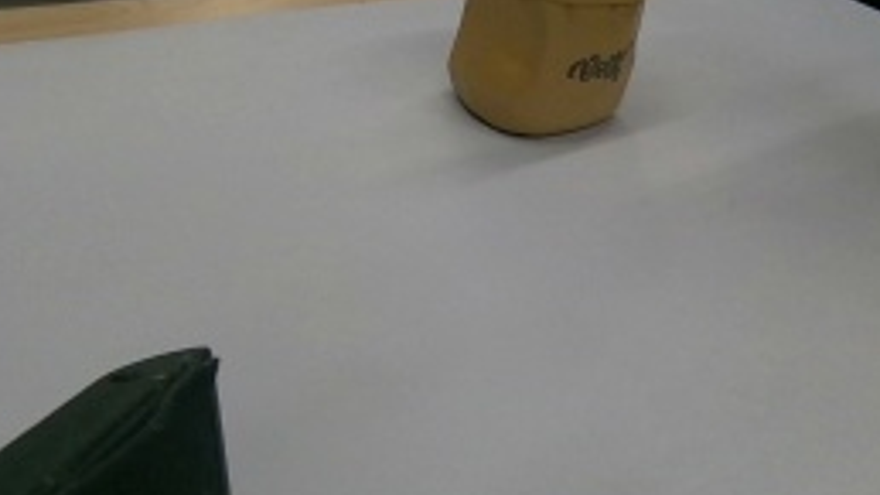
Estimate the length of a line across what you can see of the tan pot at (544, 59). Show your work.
Actual size: about 7.4 cm
Edges: (467, 3), (633, 44)
Size in the image = sqrt((633 - 467)^2 + (44 - 3)^2) = 171 px
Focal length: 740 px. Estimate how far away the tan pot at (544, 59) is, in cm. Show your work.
Depth = focal length * actual size / size in the image = 740 * 7.4 / 171 = 32.0 cm
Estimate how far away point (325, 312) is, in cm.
23.0
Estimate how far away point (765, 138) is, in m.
0.372
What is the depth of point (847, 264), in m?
0.295
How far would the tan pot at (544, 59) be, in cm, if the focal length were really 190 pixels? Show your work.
Depth = focal length * actual size / size in the image = 190 * 7.4 / 171 = 8.2 cm
